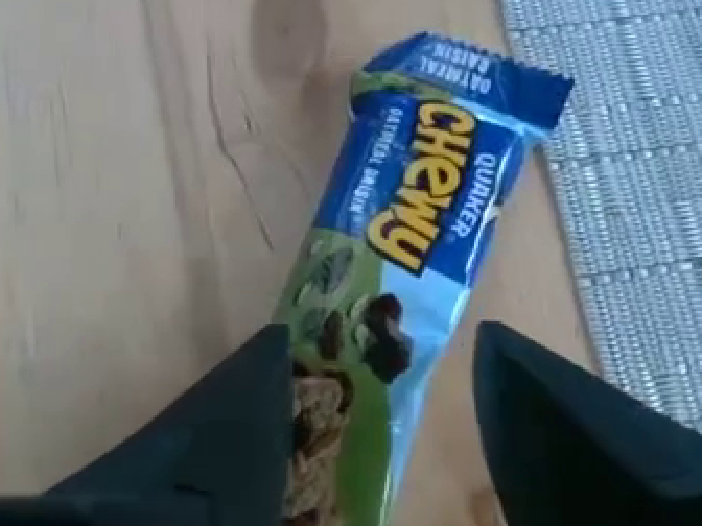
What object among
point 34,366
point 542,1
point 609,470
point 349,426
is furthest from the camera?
point 542,1

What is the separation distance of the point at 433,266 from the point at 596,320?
45mm

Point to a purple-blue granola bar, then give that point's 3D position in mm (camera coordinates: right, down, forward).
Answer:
(402, 243), at (8, -3, 107)

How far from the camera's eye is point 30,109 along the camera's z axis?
13.0cm

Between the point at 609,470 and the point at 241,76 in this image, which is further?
the point at 241,76

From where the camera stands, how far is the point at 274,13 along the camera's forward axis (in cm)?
14.0

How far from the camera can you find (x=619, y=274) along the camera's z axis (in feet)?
0.447

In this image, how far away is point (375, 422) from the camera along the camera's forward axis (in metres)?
0.102

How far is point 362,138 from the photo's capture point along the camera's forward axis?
114 mm

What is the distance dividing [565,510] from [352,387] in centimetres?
3.7

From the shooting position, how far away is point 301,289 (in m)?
0.108

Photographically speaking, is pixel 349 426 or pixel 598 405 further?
pixel 349 426

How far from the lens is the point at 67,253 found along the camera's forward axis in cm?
12.6

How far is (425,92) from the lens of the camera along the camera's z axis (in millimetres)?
115

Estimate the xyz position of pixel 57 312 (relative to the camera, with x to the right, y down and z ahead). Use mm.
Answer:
(-55, 9, 124)

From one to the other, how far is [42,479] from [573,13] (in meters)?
0.141

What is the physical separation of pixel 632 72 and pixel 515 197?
4.0cm

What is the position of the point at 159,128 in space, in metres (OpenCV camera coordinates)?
(-0.038, -0.027, 0.132)
